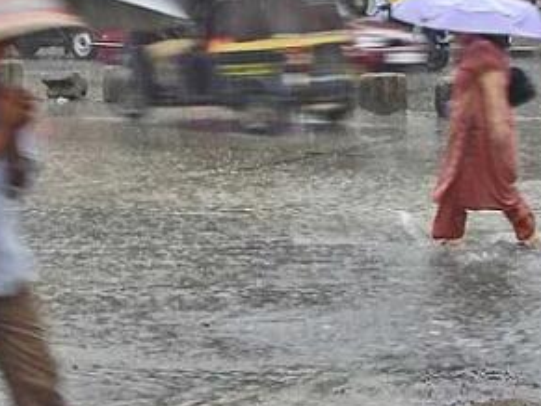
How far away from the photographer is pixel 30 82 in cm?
2652

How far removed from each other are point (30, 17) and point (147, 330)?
14.9 feet

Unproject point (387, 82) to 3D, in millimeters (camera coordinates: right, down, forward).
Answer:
(1267, -1296, 20584)

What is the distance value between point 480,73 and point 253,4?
7147 millimetres

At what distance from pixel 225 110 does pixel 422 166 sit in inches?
135

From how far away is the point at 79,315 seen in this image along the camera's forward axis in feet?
32.0

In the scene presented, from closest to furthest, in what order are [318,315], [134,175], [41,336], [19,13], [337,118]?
[19,13], [41,336], [318,315], [134,175], [337,118]

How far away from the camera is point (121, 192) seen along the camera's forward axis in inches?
565

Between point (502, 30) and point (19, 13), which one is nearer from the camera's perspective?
point (19, 13)

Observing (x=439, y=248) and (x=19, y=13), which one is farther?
(x=439, y=248)

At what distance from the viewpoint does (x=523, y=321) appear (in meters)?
9.53

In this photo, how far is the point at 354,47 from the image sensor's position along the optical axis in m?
23.2

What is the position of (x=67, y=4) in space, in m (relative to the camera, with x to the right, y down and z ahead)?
(-0.62, -0.61, 5.87)

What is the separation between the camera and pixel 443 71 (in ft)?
92.2

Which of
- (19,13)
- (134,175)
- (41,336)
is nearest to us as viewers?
(19,13)

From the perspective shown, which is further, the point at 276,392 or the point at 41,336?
the point at 276,392

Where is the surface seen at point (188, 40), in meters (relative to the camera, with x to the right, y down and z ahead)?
(-0.81, -1.61, 18.90)

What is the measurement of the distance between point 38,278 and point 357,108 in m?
10.5

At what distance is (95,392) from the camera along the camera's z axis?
8.12 m

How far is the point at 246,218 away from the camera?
509 inches

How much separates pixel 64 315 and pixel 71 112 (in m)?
11.9

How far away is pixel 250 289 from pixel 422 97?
12979mm

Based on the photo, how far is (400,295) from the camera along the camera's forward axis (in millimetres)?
10219
